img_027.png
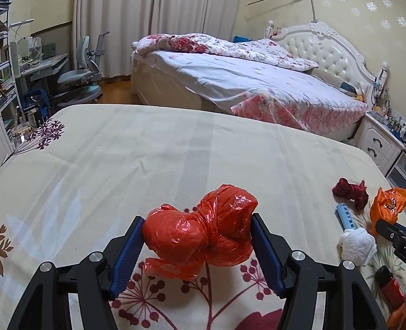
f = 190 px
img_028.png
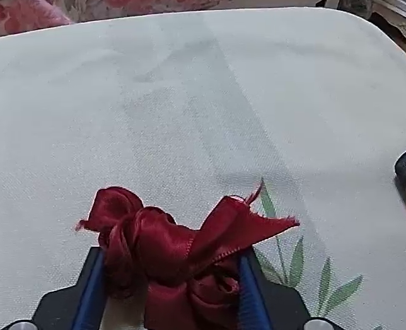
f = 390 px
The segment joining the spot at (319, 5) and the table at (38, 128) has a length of 122.7 cm.
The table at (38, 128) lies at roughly 17.0 cm from the camera.
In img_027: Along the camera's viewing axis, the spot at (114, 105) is 33.5 cm out.
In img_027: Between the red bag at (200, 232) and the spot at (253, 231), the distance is 3.1 cm.
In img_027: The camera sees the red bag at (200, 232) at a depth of 9.7 cm.
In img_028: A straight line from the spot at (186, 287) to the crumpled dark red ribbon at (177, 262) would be 0.8 cm long.
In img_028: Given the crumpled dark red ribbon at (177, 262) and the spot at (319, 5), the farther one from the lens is the spot at (319, 5).
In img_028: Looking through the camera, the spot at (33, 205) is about 14.3 cm away.
